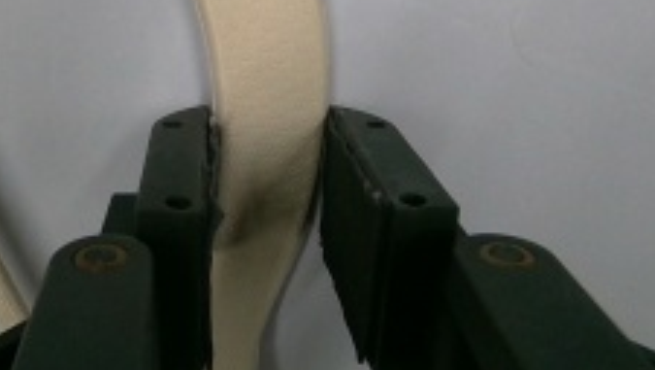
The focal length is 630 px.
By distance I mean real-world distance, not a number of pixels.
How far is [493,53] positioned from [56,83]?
0.07 metres

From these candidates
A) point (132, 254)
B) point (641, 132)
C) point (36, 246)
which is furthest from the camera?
point (641, 132)

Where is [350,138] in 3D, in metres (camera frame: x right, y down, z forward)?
(0.003, -0.006, 0.087)

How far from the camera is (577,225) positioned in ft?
0.38

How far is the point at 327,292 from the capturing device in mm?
101

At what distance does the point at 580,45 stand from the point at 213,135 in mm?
61

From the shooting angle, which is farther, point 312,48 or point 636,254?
point 636,254

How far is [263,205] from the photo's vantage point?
0.10 metres

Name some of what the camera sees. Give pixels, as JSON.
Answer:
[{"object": "hanger", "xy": [263, 62]}]

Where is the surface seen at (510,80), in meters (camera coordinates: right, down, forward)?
(0.029, -0.017, 0.107)

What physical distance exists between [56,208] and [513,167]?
2.92 inches

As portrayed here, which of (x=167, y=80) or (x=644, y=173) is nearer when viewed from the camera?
(x=167, y=80)

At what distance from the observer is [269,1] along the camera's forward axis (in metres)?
0.08

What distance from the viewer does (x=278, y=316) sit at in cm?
10.2

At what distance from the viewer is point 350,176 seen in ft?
0.28

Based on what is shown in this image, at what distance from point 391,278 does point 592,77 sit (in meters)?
0.06

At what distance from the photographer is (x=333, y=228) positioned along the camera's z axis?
0.09 m

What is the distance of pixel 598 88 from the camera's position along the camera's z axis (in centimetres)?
11.0
